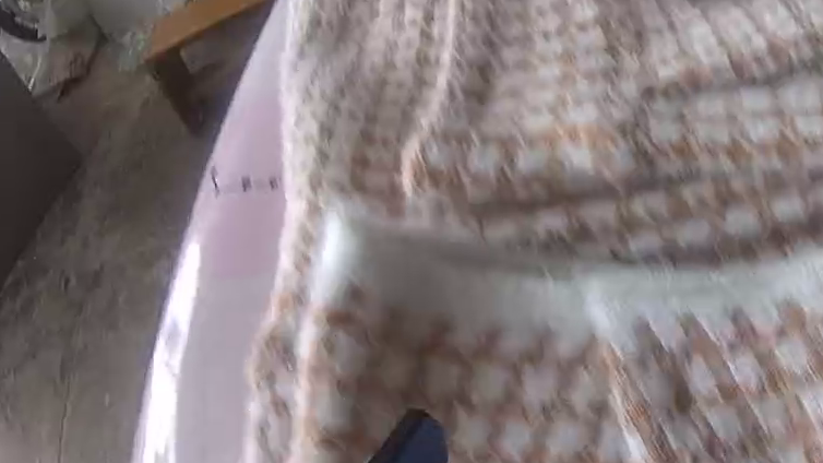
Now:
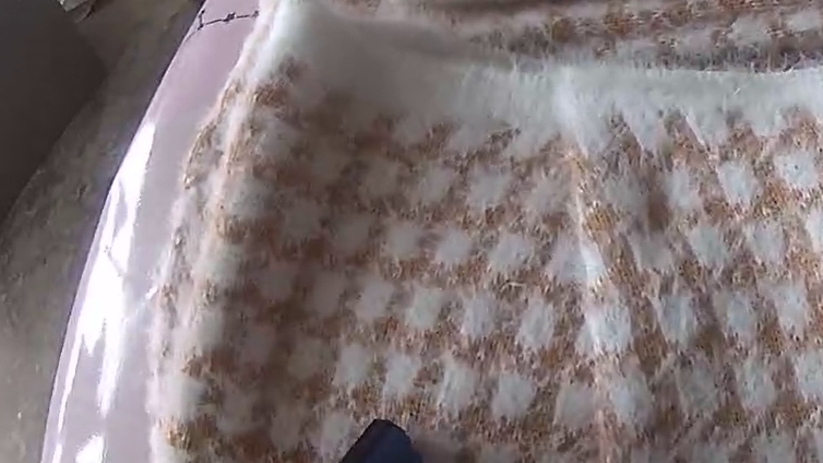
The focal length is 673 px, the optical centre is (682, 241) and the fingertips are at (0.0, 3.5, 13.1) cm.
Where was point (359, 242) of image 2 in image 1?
[435, 437]
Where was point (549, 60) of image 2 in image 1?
[576, 268]
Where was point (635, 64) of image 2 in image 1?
[650, 268]
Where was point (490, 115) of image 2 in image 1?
[532, 321]
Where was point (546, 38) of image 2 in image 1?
[567, 239]
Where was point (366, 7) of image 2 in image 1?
[395, 205]
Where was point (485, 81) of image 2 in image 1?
[524, 292]
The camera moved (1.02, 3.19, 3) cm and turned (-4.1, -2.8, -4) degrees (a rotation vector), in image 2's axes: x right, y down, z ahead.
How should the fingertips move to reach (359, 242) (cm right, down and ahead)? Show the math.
Same point in image 1: (435, 437)
Lens distortion: too large to triangulate
Estimated depth ≈ 12.6 cm
Right of the camera ≈ -6.6 cm
Down from the camera ≈ 0.0 cm
Offset = (right, down, depth) − fingertips = (-6.6, 0.0, 12.6) − (0.0, 3.5, 13.1) = (-6.6, -3.5, -0.5) cm
Between the fingers? no
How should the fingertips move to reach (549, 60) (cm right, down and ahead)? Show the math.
Same point in image 1: (576, 268)
Lens distortion: small
With the camera's turn undone = (576, 268) rotated by (4.1, 2.8, 4) degrees = (610, 214)
Disparity in y = 214 − 60 = 154 px
Pixels from centre = 214 − 241 = -27 px
Depth = (focal length × move down − pixels from centre × move ahead) ÷ disparity = (673 × 3.19 − (-27) × 3) ÷ 154 = (2146.87 − (-81)) ÷ 154 = 2227.87 ÷ 154 = 14.5 cm
Right of the camera ≈ -3.0 cm
Down from the camera ≈ -4.1 cm
Offset = (right, down, depth) − fingertips = (-3.0, -4.1, 14.5) − (0.0, 3.5, 13.1) = (-3.0, -7.6, 1.4) cm
Between the fingers? no
